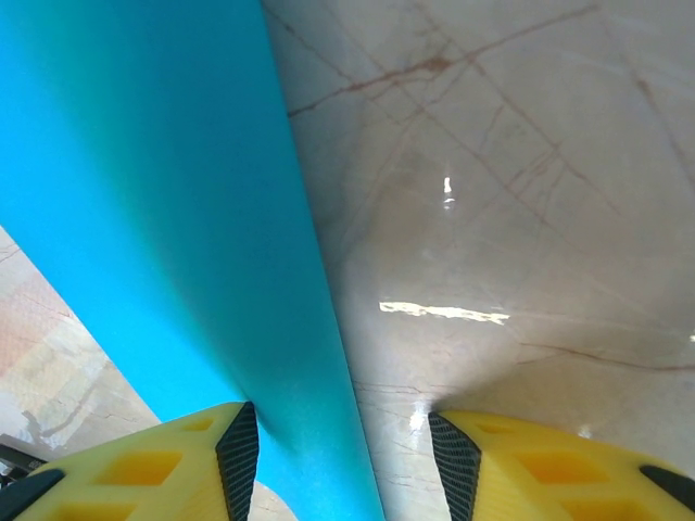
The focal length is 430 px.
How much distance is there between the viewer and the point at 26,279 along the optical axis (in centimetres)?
12.0

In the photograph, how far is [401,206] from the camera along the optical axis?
2.27 inches

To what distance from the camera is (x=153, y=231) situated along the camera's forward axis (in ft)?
0.24

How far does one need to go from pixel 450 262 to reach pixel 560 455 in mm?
38

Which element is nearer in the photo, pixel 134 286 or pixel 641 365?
pixel 641 365

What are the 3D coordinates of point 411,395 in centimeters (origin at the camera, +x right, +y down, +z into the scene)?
(1.4, 2.8, 8.8)

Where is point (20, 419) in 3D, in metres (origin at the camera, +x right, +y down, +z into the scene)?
(-0.214, 0.104, 0.280)

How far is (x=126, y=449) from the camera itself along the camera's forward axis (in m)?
0.07

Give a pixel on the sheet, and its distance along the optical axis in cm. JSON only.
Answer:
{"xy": [163, 195], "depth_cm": 6.6}

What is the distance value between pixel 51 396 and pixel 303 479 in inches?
6.24

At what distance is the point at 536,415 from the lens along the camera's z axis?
7.7 centimetres

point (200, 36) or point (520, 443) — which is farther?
point (520, 443)

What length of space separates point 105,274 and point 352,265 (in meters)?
0.06

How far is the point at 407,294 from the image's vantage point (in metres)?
0.07

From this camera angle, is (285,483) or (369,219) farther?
(285,483)

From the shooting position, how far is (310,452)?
103 mm

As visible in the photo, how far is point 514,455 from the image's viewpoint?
0.220 ft
